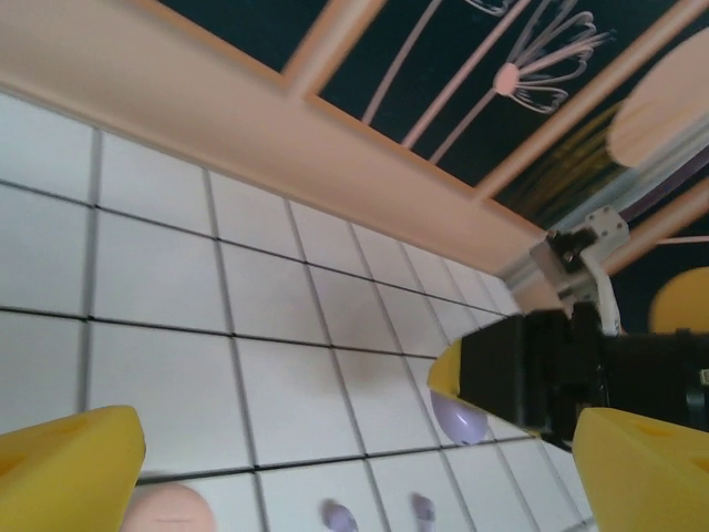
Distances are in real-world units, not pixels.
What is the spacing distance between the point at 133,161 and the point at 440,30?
0.327 metres

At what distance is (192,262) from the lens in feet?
1.170

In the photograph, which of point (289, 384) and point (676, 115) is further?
point (676, 115)

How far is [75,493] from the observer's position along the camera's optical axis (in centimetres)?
7.3

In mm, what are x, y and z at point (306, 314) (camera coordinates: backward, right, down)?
(-408, -43, 42)

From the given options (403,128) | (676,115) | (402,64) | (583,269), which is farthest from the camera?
(676,115)

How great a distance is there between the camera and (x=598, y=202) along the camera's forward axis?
2.546ft

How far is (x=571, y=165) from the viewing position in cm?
68.8

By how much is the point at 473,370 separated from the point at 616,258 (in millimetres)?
664

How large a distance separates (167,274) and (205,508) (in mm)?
171

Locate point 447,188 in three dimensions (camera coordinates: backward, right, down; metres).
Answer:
(-0.641, 0.139, -0.116)

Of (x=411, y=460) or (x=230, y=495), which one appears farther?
(x=411, y=460)

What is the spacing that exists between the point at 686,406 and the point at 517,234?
0.632 m

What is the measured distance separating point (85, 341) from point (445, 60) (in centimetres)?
43.4

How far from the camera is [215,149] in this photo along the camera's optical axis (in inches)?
18.54

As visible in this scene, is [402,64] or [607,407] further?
[402,64]

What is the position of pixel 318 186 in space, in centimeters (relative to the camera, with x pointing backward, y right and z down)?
(-55.8, -4.3, -10.4)

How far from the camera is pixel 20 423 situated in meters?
0.215

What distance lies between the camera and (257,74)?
0.425 metres

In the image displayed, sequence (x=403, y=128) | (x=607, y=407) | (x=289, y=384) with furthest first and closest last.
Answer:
1. (x=403, y=128)
2. (x=289, y=384)
3. (x=607, y=407)

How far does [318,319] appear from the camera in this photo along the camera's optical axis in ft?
1.359

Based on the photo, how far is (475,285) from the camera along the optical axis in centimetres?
73.2

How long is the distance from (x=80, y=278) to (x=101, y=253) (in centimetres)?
2.8
